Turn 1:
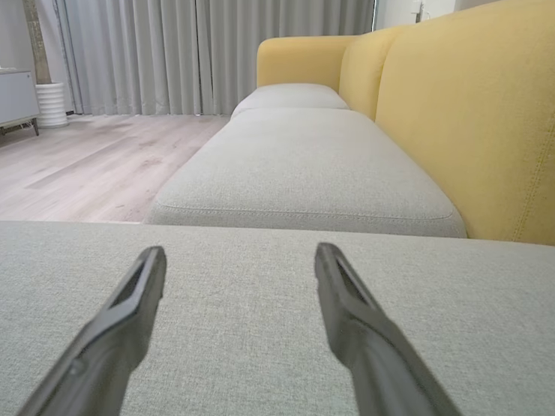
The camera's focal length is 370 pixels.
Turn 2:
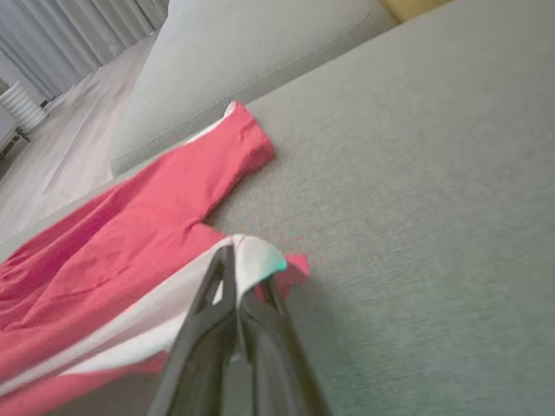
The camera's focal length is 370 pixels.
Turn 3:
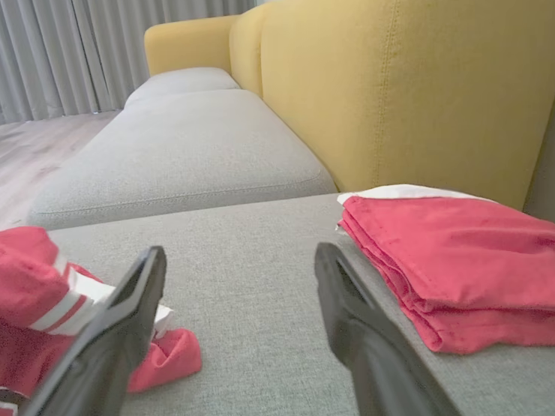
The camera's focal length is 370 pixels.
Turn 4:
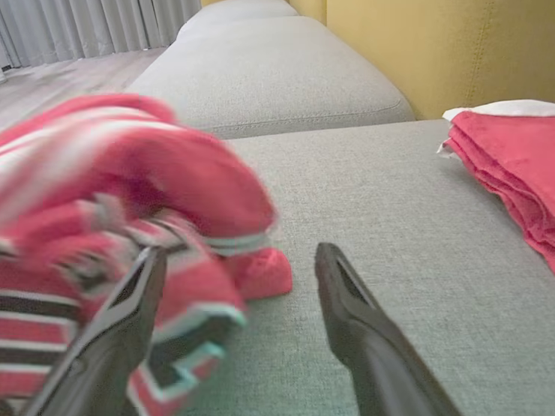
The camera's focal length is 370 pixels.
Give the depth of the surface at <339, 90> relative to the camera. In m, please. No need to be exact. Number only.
0.6
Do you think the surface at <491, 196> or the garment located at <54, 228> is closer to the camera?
garment located at <54, 228>
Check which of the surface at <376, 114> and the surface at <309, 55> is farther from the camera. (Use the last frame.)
surface at <309, 55>
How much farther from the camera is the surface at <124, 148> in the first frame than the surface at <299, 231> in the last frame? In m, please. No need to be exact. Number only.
2.1
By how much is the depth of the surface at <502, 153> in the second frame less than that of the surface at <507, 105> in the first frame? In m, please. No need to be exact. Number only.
0.4
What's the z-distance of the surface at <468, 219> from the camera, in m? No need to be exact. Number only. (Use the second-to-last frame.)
0.3
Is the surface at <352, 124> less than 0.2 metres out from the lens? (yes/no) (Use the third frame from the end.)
no
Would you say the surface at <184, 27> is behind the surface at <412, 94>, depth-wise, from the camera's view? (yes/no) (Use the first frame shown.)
yes
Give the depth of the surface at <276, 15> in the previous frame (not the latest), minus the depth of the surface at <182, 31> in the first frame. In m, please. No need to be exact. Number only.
-2.2
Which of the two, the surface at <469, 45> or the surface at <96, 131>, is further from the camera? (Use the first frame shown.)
surface at <96, 131>
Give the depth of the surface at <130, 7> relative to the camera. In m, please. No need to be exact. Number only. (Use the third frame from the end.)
3.3
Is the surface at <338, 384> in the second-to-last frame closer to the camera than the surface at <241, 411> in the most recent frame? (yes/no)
no
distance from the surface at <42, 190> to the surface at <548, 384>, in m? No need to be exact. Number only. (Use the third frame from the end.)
2.2
